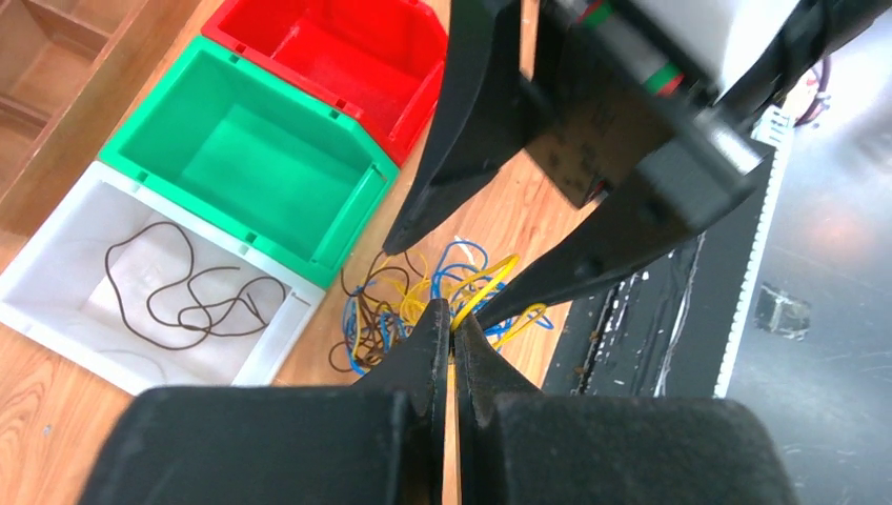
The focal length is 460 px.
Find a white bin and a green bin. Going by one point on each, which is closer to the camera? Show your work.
White bin: pixel (60, 309), depth ≈ 33.9 cm
Green bin: pixel (230, 142), depth ≈ 41.1 cm
Compare the depths: 33.9 < 41.1
Closer: white bin
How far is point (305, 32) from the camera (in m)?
0.44
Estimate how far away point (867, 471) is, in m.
0.42
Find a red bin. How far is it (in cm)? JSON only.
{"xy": [355, 49], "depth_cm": 44.5}
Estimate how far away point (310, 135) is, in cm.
39.6
